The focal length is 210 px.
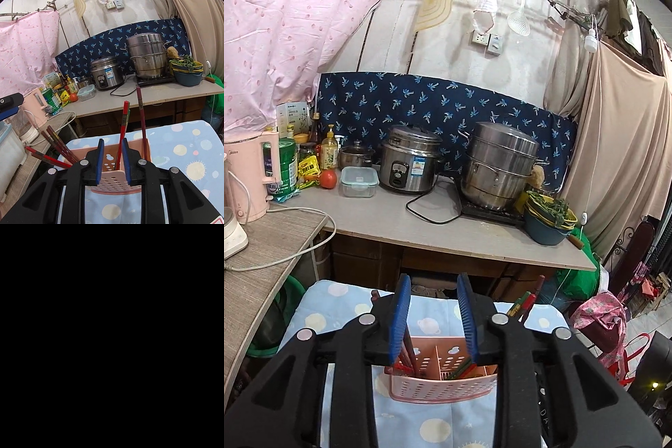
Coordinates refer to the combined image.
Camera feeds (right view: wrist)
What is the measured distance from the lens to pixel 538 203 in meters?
0.762

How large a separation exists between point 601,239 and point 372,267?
4.627 feet

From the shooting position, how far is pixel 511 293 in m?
0.944

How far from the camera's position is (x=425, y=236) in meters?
0.646

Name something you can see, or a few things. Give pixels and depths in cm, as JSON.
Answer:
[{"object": "rice cooker", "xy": [412, 161], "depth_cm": 78.7}, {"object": "blue dotted tablecloth", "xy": [349, 310], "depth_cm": 39.2}, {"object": "kitchen counter", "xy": [427, 236], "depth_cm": 65.0}, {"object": "steel steamer pot", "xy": [502, 165], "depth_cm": 72.7}, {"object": "pink kettle", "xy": [254, 176], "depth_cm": 38.5}, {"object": "pink perforated utensil holder", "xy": [443, 383], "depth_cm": 20.1}]

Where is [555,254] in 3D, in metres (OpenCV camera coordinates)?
(0.435, 0.121, 0.766)

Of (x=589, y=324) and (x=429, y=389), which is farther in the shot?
(x=589, y=324)

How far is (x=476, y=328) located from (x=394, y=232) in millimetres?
572

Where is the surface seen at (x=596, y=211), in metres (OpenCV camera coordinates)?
(0.973, -0.078, 1.137)

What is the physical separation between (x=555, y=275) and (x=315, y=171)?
4.028ft

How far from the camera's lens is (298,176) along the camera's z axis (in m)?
0.728

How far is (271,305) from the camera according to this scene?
43.3 cm

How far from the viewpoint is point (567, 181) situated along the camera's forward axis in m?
1.046

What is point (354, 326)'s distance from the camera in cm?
7.0

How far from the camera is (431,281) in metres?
1.132

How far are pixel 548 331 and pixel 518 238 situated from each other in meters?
0.414

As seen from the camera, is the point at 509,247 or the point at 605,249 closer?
the point at 509,247

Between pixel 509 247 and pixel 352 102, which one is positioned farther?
pixel 352 102
